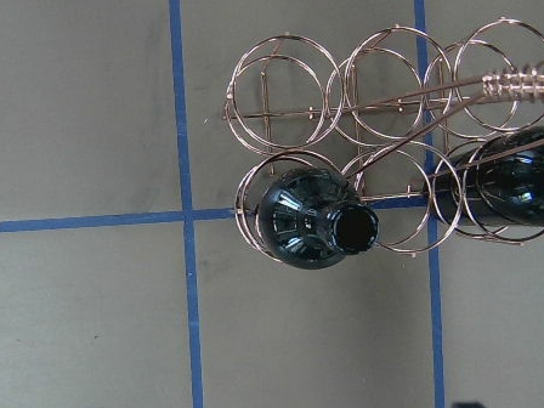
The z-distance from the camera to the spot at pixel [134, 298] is 0.526 m.
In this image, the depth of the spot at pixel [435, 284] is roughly 0.565 m.
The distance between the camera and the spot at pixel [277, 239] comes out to 0.381 m.
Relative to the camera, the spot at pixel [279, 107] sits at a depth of 0.543 m.
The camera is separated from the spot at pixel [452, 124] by 0.565 m.
